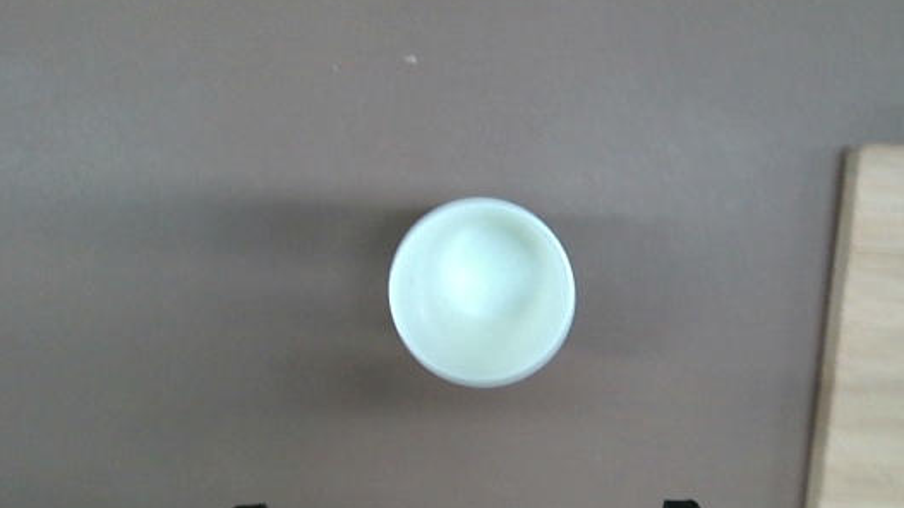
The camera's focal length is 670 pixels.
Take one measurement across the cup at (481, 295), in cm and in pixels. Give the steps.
True size ≈ 8.1 cm
Edges: (481, 198), (481, 387)
Size in pixels = 387 − 198 = 189 px
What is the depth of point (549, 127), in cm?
34.2
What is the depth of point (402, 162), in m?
0.346
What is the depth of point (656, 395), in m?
0.355
